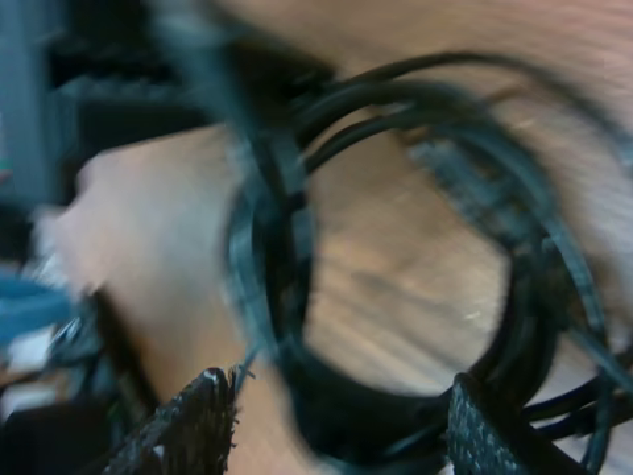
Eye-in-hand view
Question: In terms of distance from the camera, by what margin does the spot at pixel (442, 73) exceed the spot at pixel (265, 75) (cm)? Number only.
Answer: 7.0

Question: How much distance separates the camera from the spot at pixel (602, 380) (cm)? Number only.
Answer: 13.2

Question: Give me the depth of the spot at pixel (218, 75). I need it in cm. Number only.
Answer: 11.2

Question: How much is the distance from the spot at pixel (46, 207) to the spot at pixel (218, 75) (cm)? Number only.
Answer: 6.0

